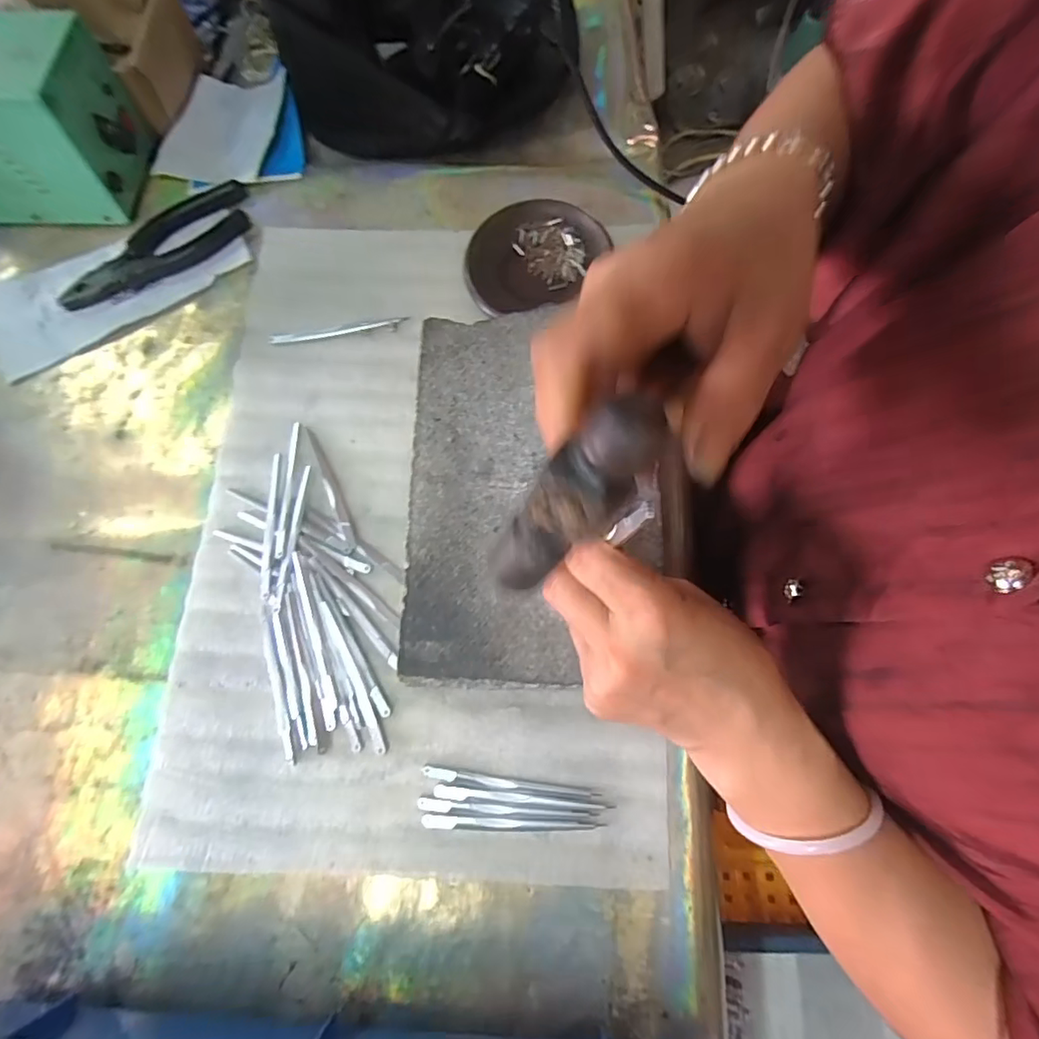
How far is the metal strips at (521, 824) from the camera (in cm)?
32.2
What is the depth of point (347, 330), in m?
0.41
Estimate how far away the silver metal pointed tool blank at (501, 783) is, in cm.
32.8
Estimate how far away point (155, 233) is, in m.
0.43
